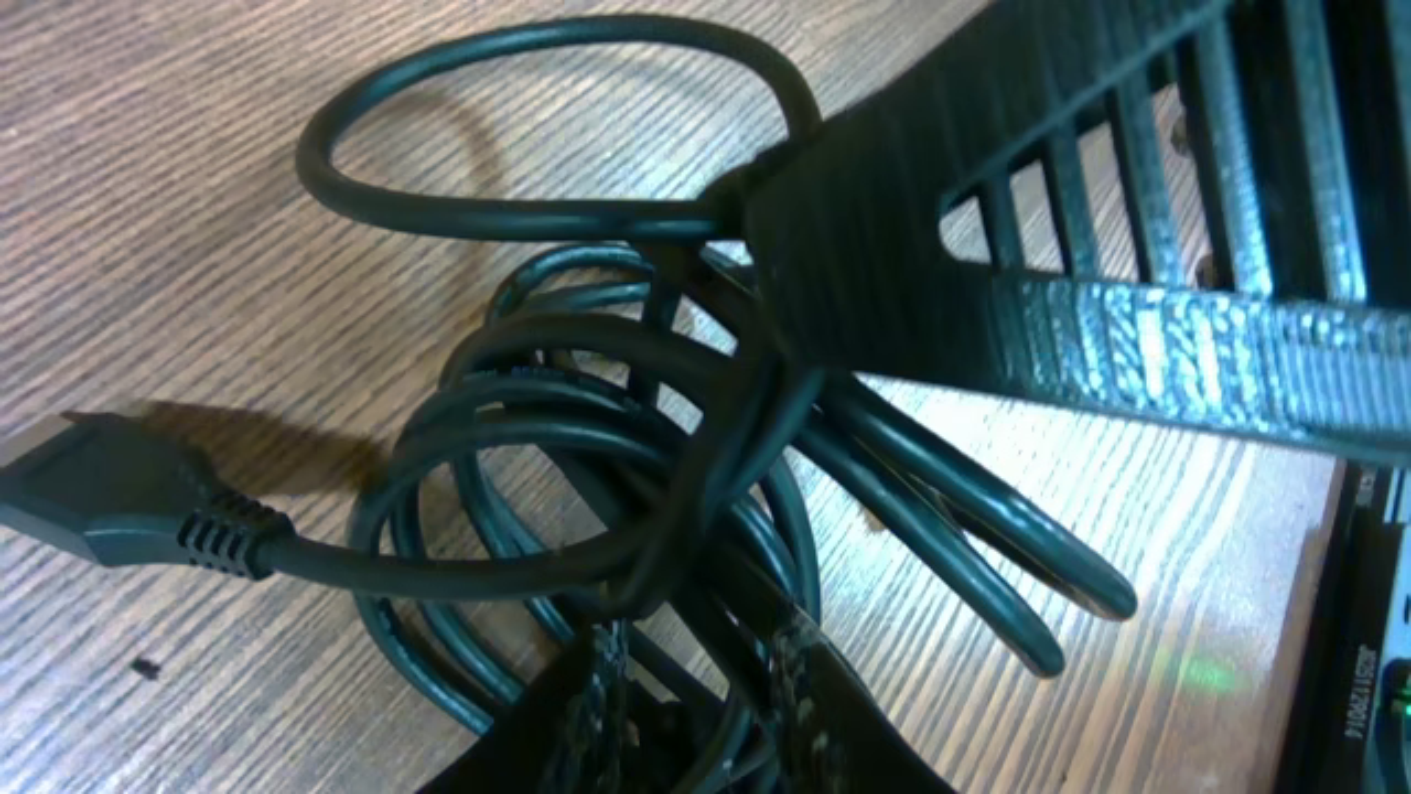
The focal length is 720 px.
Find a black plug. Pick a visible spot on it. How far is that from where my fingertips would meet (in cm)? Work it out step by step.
Where the fingertips would meet: pixel (699, 652), depth ≈ 9.5 cm
Black plug: pixel (115, 492), depth ≈ 10.7 cm
Forward = object depth - fingertip depth = 10.7 - 9.5 = 1.2 cm
Right of the fingertips ≈ -8.8 cm
Down from the fingertips ≈ -2.0 cm
Straight-line distance = sqrt(forward^2 + right^2 + down^2) = sqrt(1.2^2 + (-8.8)^2 + (-2.0)^2) = 9.1 cm
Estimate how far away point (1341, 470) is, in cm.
38.2
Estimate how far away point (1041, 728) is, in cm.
23.5
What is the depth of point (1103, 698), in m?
0.25
